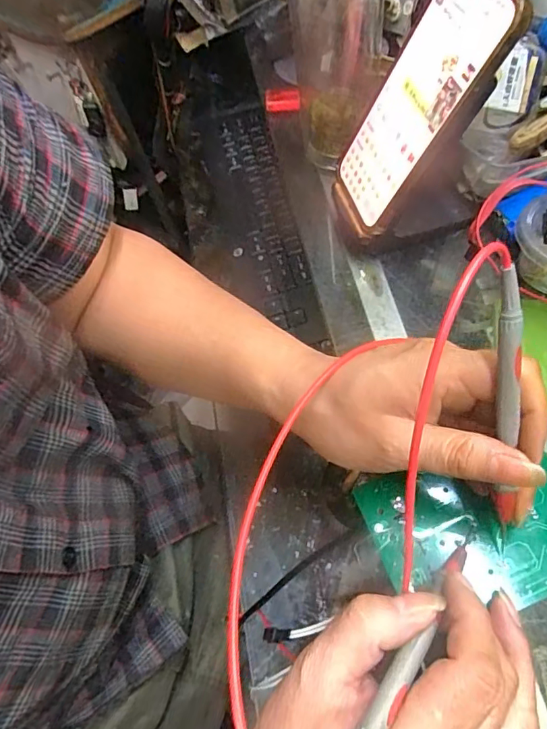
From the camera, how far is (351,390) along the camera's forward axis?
9.59 inches

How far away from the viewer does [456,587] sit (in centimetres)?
20.5

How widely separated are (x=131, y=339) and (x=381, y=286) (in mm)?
189

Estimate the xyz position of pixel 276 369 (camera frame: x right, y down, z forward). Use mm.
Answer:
(6, 5, 291)

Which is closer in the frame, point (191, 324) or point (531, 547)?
point (531, 547)

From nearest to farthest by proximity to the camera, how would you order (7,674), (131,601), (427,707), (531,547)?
1. (427,707)
2. (531,547)
3. (7,674)
4. (131,601)

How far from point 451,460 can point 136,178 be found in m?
0.838

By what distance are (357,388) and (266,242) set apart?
13.45 inches

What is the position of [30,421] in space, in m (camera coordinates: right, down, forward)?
(-0.142, 0.037, 0.318)

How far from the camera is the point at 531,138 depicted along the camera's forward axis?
1.101 ft

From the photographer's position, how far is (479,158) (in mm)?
354

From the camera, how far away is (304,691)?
201mm

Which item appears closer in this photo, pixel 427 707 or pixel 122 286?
pixel 427 707

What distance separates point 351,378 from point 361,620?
111mm

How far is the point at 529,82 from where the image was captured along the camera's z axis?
0.335 meters

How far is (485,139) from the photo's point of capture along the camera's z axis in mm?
350

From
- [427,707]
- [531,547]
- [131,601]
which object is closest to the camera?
[427,707]

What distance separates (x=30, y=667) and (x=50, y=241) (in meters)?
0.268

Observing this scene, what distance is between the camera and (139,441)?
1.733ft

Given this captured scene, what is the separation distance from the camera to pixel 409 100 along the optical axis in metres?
0.325

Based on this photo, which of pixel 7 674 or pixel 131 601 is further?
pixel 131 601

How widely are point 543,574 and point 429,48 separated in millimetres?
325

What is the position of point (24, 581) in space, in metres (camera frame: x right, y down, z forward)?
(-0.148, 0.137, 0.322)
